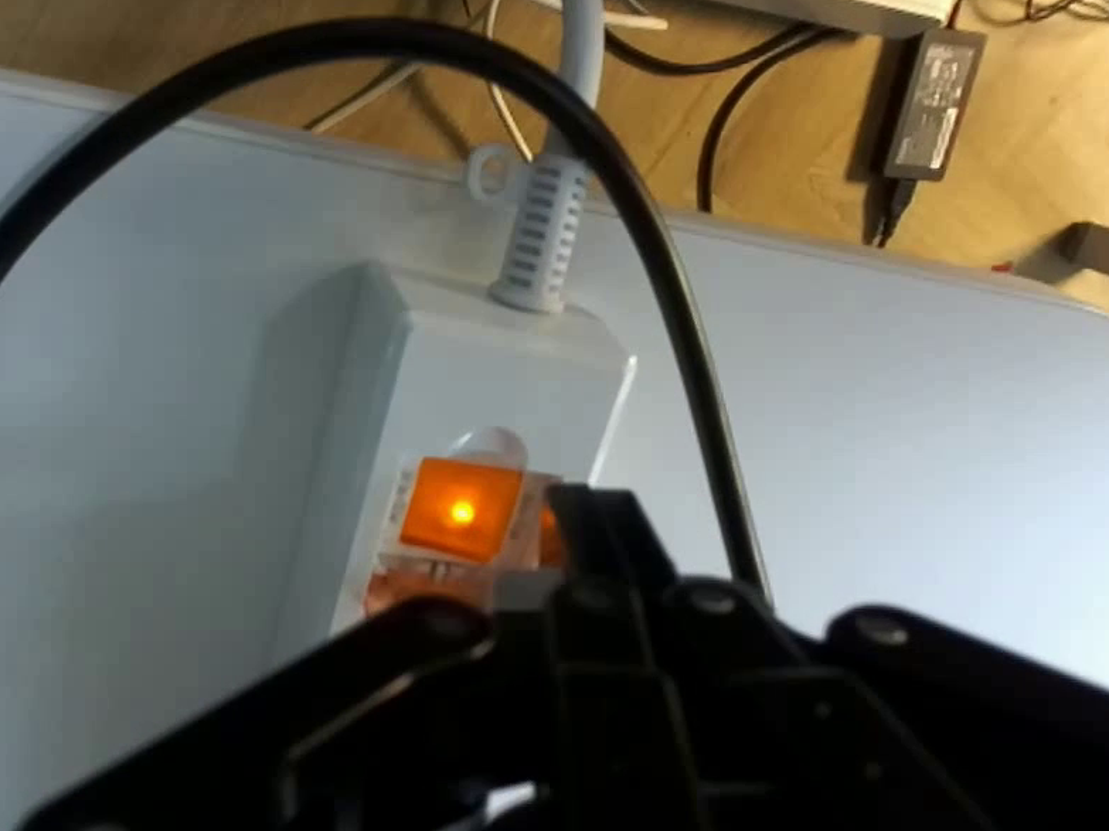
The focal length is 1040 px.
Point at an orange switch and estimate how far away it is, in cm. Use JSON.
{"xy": [462, 503], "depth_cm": 19.8}
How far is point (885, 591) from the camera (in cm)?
28.3
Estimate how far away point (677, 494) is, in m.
0.26
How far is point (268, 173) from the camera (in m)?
0.21
